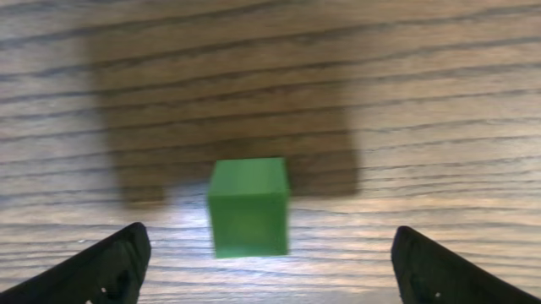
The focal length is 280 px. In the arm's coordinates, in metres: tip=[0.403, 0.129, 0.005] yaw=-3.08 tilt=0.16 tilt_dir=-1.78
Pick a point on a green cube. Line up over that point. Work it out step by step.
Green cube: at (247, 207)
Going straight down, the gripper lands at: (270, 239)
Error right in the picture ≈ -0.008 m
Error up in the picture ≈ 0.016 m
Picture right, in the arm's axes = (cos(yaw), sin(yaw)) = (cos(-3.08), sin(-3.08)) = (-0.998, -0.062)
Picture up, in the arm's axes = (-sin(yaw), cos(yaw)) = (0.062, -0.998)
Move = error right × picture right + error up × picture up = -0.008 × (-0.998, -0.062) + 0.016 × (0.062, -0.998) = (0.009, -0.015) m
Goal = tip + move = (0.403, 0.129) + (0.009, -0.015) = (0.412, 0.114) m
Length of the move = √(0.009² + (-0.015)²) = 0.017 m
Lined up to begin with (within 0.02 m)? 0.017 < 0.02, so yes
